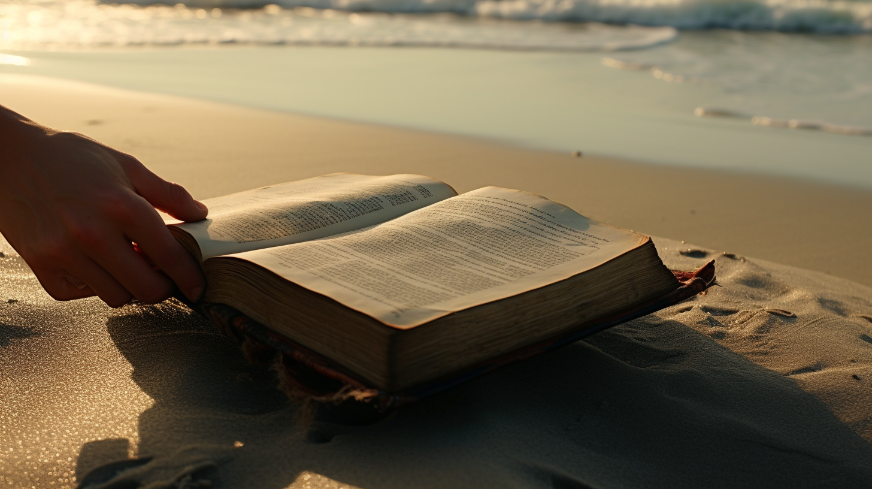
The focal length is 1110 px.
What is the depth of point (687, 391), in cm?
65.6
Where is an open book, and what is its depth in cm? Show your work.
Pixel: (417, 271)
Opposite edges: (176, 237), (678, 282)
Size in the image = √((678 − 176)² + (282 − 237)²) = 504 px
Actual size ≈ 29.0 cm
Depth = focal length × actual size / size in the image = 1110 × 29.0 / 504 = 63.9 cm
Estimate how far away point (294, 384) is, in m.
0.602
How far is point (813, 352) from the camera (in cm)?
71.6
